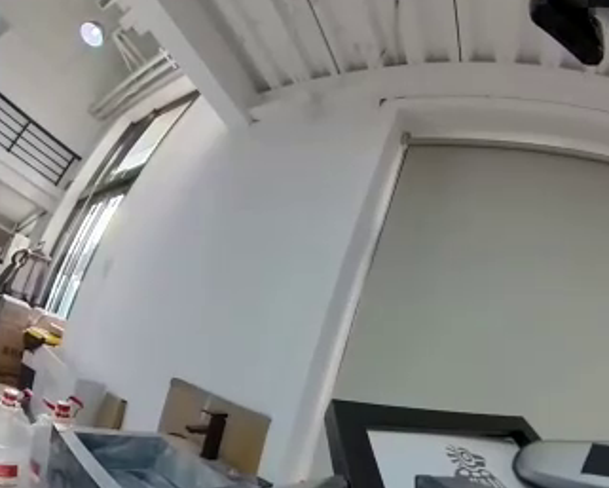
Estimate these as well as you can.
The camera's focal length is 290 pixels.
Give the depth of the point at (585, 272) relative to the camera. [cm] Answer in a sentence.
The distance between the lens and the point at (585, 272) is 82.0 centimeters.
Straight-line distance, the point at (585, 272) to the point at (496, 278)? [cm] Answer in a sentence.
The 3D distance between the point at (585, 272) and the point at (496, 278) comes to 39.3 centimeters.
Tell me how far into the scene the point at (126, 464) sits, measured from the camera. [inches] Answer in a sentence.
From the viewpoint of this photo, the point at (126, 464) is 30.6 inches away.
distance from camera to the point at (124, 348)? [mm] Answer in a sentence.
The z-distance from the camera to the point at (124, 348) is 1558 millimeters.
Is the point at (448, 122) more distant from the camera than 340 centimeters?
no
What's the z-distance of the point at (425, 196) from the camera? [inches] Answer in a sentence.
The point at (425, 196) is at a depth of 54.1 inches.
